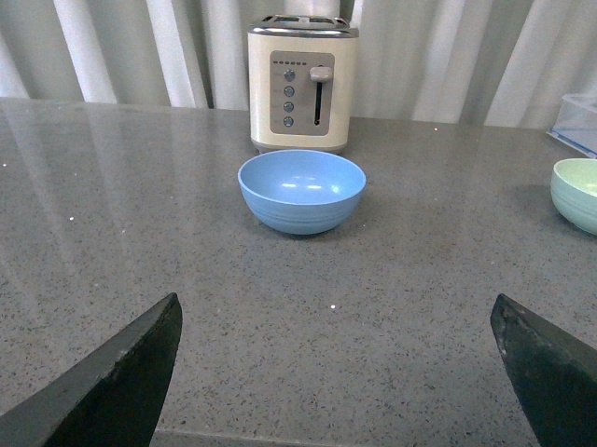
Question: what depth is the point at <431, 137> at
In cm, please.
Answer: 70.7

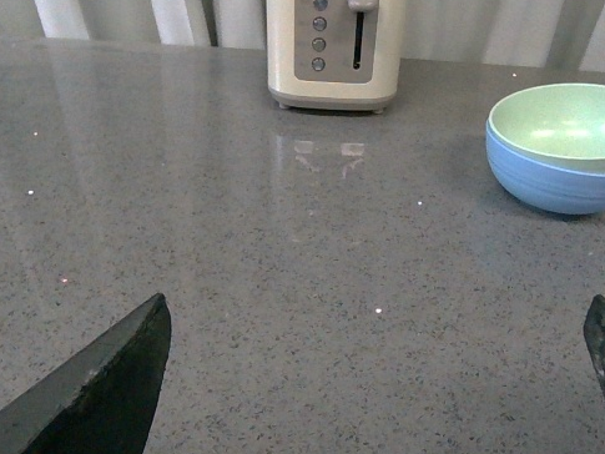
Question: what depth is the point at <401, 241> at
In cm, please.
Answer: 37.7

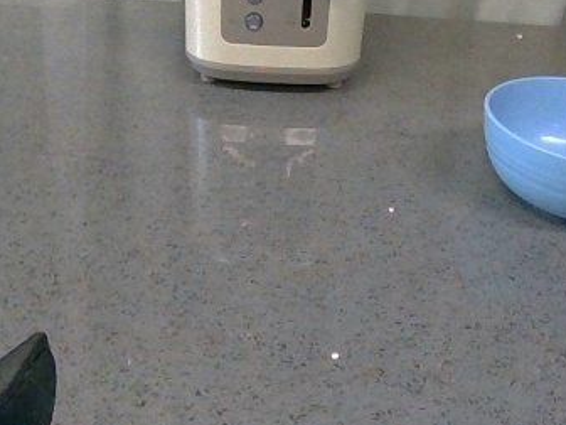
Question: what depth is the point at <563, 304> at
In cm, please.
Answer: 35.4

